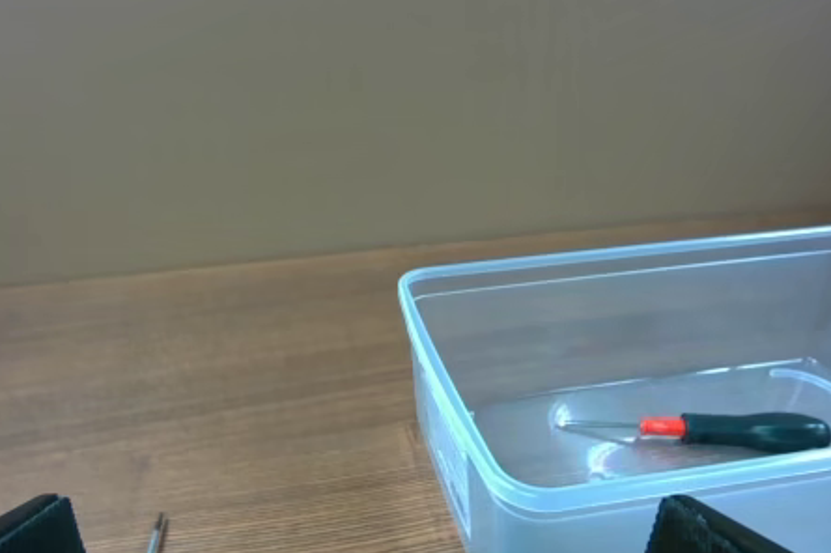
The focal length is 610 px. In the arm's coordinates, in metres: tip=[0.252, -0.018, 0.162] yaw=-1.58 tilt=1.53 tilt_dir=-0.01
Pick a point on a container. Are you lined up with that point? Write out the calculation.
Container: pixel (802, 320)
Spot straight below the gripper: below the image
Gap right in the image ~ 0.280 m
Gap up in the image ~ 0.276 m
Image right, in the arm's axes = (cos(yaw), sin(yaw)) = (cos(-1.58), sin(-1.58)) = (-0.009, -1.000)
Image up, in the arm's axes = (-sin(yaw), cos(yaw)) = (1.000, -0.009)
Move = gap right * image right + gap up * image up = 0.280 * (-0.009, -1.000) + 0.276 * (1.000, -0.009) = (0.273, -0.282) m
New position = tip + move = (0.252, -0.018) + (0.273, -0.282) = (0.525, -0.300) m
Distance to move = sqrt(0.273**2 + (-0.282)**2) = 0.392 m
Lined up (within 0.02 m)? 0.392 >= 0.02, so no
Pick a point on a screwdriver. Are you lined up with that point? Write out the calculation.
Screwdriver: pixel (775, 432)
Spot straight below the gripper: below the image
Gap right in the image ~ 0.224 m
Gap up in the image ~ 0.196 m
Image right, in the arm's axes = (cos(yaw), sin(yaw)) = (cos(-1.58), sin(-1.58)) = (-0.009, -1.000)
Image up, in the arm's axes = (-sin(yaw), cos(yaw)) = (1.000, -0.009)
Move = gap right * image right + gap up * image up = 0.224 * (-0.009, -1.000) + 0.196 * (1.000, -0.009) = (0.194, -0.226) m
New position = tip + move = (0.252, -0.018) + (0.194, -0.226) = (0.446, -0.244) m
Distance to move = sqrt(0.194**2 + (-0.226)**2) = 0.298 m
Lined up (within 0.02 m)? 0.298 >= 0.02, so no
